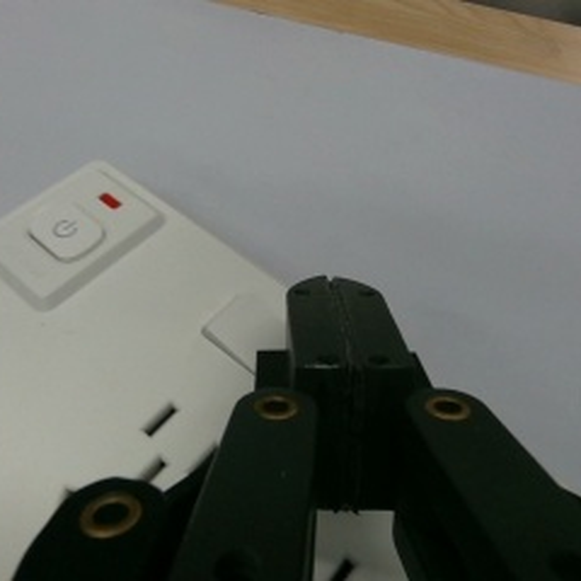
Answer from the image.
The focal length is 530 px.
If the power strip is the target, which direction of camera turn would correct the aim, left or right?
Left
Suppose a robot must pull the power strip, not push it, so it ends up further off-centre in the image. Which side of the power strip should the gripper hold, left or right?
Left
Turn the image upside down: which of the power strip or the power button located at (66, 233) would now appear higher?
The power strip
